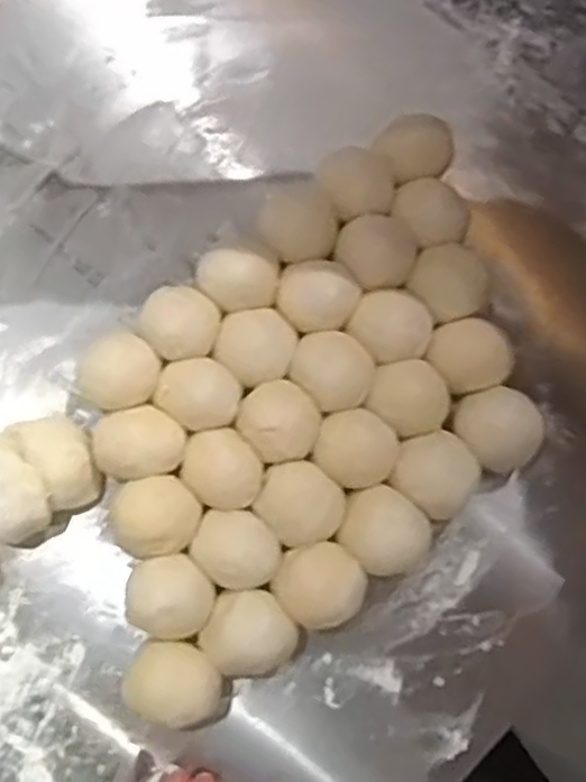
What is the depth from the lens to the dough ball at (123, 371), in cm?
42.1
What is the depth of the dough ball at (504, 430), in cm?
41.6
